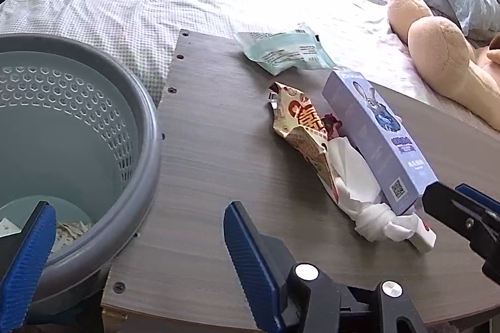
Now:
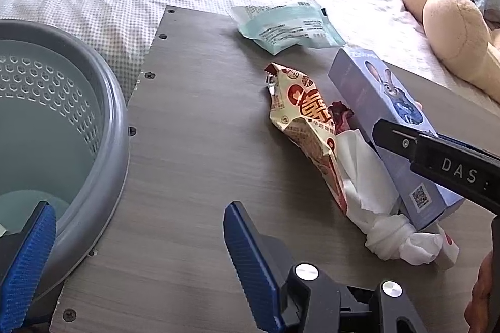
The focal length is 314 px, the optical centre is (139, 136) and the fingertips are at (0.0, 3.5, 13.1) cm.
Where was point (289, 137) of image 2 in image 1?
[289, 142]
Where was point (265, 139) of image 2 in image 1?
[270, 144]
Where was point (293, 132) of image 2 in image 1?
[293, 139]
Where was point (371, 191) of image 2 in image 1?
[358, 185]
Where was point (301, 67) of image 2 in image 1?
[299, 86]
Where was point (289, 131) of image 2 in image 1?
[290, 138]
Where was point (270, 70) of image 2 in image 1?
[273, 88]
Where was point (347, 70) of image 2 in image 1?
[338, 89]
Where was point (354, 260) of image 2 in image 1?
[346, 242]
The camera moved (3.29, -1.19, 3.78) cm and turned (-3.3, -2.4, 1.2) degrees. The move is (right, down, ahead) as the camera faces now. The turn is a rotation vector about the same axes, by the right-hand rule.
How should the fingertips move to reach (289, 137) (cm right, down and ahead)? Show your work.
In image 1: (289, 142)
Lens distortion: too large to triangulate
Estimated depth: about 19.8 cm
Right of the camera: about 10.3 cm
Down from the camera: about 0.1 cm
Offset = (right, down, depth) - fingertips = (10.3, 0.1, 19.8) - (0.0, 3.5, 13.1) = (10.3, -3.4, 6.7) cm
Between the fingers? no
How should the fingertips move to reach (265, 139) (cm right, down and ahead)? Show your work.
In image 1: (270, 144)
Lens distortion: too large to triangulate
Estimated depth: about 21.1 cm
Right of the camera: about 9.0 cm
Down from the camera: about 0.2 cm
Offset = (right, down, depth) - fingertips = (9.0, 0.2, 21.1) - (0.0, 3.5, 13.1) = (9.0, -3.3, 8.0) cm
Between the fingers? no
